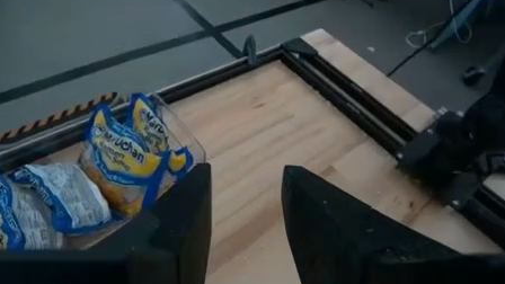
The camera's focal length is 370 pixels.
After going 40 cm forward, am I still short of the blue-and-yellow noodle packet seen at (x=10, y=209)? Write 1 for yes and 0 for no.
0

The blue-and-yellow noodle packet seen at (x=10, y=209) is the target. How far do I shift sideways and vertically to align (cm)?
left 22.9, down 16.4

